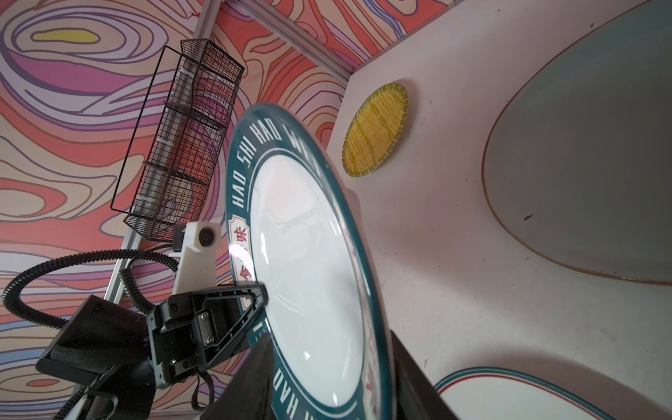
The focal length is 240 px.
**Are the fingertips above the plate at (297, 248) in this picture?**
No.

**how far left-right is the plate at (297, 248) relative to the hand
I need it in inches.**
0.9 inches to the left, approximately.

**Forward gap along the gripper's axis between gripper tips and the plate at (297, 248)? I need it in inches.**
Approx. 2.7 inches.

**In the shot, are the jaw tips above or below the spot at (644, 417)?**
In the shot, the jaw tips are above the spot at (644, 417).

